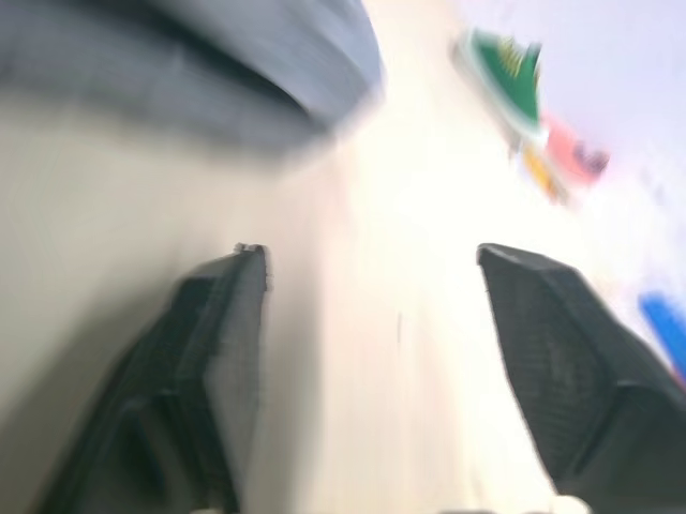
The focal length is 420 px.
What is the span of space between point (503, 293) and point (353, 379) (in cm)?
6.9

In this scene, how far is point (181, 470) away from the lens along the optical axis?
6.1 centimetres

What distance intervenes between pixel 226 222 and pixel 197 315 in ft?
0.21

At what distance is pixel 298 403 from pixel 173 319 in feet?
0.20

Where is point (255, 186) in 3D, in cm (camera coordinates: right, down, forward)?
(-2.9, -2.4, 13.7)

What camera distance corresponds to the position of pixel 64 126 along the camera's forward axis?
0.10 m

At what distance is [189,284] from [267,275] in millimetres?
44

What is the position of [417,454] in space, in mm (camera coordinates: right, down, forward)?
(25, 66, 142)

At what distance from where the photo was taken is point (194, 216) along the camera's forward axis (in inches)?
4.54

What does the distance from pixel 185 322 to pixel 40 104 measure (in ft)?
0.24

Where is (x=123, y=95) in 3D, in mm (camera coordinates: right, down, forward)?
(-59, -44, 112)

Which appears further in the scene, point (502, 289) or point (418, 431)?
point (418, 431)

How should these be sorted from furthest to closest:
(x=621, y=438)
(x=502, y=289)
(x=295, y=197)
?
(x=295, y=197), (x=502, y=289), (x=621, y=438)

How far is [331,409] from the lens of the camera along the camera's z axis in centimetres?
12.5

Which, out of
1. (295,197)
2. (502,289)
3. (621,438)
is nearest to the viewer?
(621,438)

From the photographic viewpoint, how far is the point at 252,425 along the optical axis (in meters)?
0.07

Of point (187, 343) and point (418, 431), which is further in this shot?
point (418, 431)

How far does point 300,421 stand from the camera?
0.374ft

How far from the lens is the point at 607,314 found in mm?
65

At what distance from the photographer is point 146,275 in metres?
0.10

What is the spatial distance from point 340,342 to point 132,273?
0.07 metres

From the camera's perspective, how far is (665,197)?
571 millimetres
